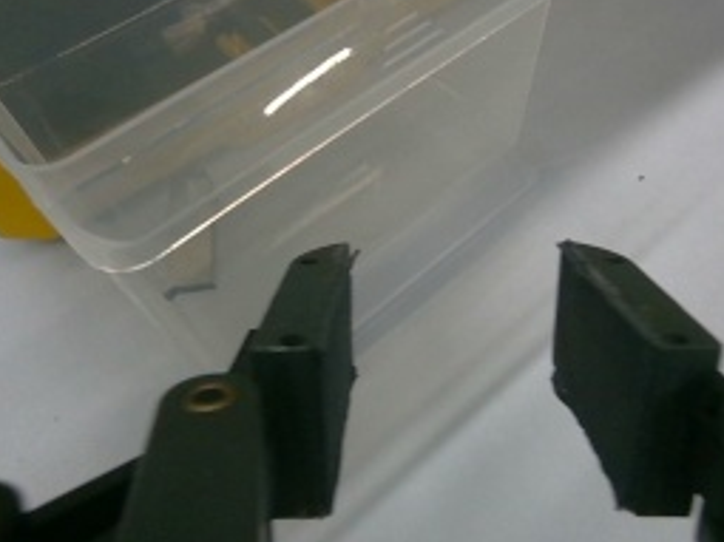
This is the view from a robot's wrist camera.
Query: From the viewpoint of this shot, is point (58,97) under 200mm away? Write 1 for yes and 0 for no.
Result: 1
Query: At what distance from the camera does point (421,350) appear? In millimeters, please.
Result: approx. 173mm
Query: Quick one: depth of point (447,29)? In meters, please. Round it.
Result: approx. 0.11m
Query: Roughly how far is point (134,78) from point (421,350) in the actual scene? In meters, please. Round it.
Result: approx. 0.12m
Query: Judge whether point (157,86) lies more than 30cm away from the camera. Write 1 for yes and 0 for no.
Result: 0
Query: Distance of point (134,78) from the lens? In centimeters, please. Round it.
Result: approx. 18cm
